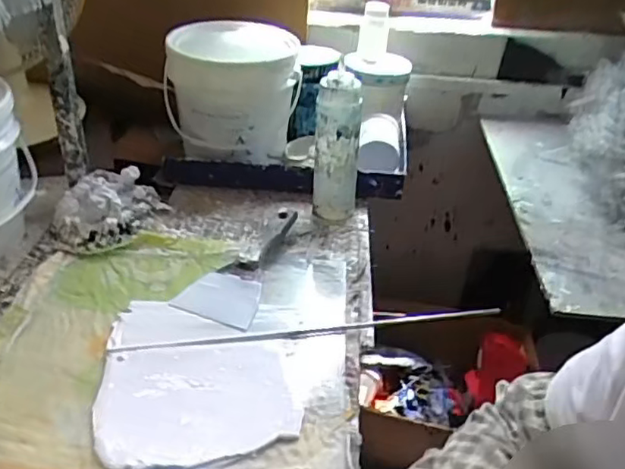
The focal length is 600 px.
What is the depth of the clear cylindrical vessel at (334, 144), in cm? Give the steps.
Edges: (341, 69), (332, 220)
Actual size ≈ 21.4 cm
Size in pixels = √((341 − 332)² + (220 − 69)²) = 151 px
Depth = focal length × actual size ÷ size in pixels = 600 × 21.4 ÷ 151 = 85.0 cm
